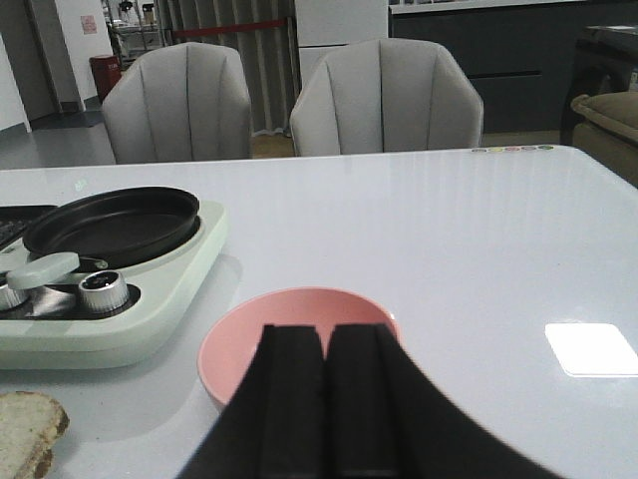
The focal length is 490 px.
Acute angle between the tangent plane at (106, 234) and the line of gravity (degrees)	88°
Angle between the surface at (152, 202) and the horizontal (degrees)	56°
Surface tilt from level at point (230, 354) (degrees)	66°
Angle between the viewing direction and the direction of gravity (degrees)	64°
